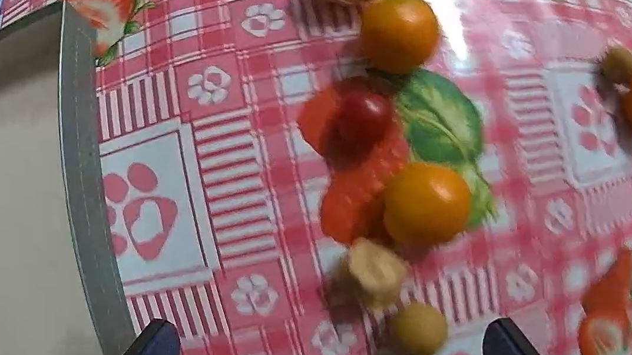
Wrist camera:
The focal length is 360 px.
> In which direction, left or right, would the yellowish fruit seen at (x=419, y=328) travel across the frame if it were brought toward the middle?
Left
> If you index the photo as a matrix with rows counted from the top, does the orange fruit seen at (x=399, y=33) sit in an earlier row than the red cherry tomato seen at (x=363, y=116)?
Yes
